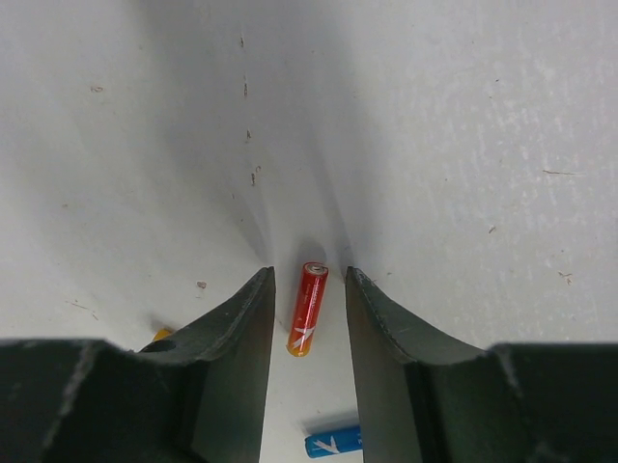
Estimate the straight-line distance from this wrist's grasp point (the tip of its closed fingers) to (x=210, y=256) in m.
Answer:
0.04

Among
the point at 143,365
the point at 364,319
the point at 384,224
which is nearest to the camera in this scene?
the point at 143,365

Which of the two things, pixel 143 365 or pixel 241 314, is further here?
pixel 241 314

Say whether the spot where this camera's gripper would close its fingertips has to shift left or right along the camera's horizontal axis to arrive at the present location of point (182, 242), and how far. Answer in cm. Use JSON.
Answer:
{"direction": "left", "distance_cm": 5.4}

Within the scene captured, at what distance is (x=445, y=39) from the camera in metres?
0.11

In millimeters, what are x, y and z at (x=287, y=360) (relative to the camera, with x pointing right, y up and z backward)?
(-12, -59, -176)

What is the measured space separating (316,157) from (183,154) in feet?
0.17

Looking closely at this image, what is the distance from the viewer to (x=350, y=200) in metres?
0.14

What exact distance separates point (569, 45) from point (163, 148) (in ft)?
0.45

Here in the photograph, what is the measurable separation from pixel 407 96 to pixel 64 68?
0.405ft

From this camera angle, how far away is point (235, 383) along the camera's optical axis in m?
0.07

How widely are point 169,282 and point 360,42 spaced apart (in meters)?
0.12

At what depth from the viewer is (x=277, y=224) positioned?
0.15 m

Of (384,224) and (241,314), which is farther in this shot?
(384,224)

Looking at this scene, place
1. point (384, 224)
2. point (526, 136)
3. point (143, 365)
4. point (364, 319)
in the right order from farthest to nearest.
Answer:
point (384, 224) → point (526, 136) → point (364, 319) → point (143, 365)

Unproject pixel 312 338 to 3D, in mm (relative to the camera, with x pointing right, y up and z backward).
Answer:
(0, -46, -168)

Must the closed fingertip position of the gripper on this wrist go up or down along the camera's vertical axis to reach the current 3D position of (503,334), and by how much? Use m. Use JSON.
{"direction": "down", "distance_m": 0.024}

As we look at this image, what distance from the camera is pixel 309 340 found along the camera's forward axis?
6.29 inches

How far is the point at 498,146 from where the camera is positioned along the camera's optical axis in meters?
0.12

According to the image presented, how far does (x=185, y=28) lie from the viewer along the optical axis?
123 millimetres

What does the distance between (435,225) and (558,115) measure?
51 mm

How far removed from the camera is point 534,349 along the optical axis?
0.03 meters

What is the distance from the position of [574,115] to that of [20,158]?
0.21 meters

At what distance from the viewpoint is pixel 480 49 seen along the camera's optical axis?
0.11 m

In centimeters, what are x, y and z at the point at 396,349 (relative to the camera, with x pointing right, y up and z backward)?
(1.6, -2.2, -7.3)

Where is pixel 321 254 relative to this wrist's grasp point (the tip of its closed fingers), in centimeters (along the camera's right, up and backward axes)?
(0.4, 0.9, 0.0)

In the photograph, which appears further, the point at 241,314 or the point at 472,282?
the point at 472,282
